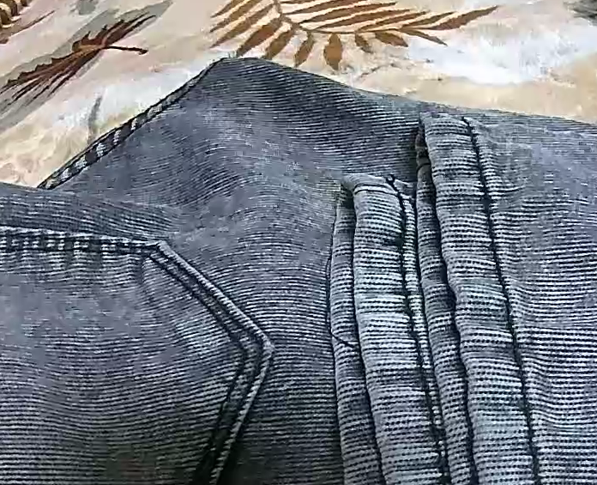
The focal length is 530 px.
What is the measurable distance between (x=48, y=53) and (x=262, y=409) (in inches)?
13.21

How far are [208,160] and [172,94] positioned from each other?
0.05m

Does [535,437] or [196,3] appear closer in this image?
[535,437]

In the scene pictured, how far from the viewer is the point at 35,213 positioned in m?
0.17

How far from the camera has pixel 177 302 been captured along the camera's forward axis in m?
0.14

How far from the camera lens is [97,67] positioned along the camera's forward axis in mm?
292

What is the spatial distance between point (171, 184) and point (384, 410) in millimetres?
113

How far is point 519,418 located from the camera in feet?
0.33

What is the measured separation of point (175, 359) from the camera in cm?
13.2

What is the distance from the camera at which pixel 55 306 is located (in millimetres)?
144

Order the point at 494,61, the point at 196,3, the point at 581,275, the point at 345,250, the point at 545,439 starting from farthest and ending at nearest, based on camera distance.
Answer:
the point at 196,3 → the point at 494,61 → the point at 345,250 → the point at 581,275 → the point at 545,439

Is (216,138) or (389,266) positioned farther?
(216,138)

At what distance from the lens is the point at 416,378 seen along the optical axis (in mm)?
115

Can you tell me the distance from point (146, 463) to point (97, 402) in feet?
0.07

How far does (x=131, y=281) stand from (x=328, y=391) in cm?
7.0

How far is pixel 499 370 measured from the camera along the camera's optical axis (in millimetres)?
109

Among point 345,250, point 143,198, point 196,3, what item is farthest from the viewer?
point 196,3

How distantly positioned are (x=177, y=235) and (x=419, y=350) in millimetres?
87

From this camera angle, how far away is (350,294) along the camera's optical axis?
0.14 metres

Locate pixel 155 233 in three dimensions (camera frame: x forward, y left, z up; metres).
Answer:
(0.168, 0.047, 0.005)

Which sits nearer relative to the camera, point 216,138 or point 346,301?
point 346,301

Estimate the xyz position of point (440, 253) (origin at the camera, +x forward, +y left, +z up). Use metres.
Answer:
(0.135, -0.037, -0.003)

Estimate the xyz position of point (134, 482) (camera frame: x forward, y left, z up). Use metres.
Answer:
(0.109, 0.041, -0.052)
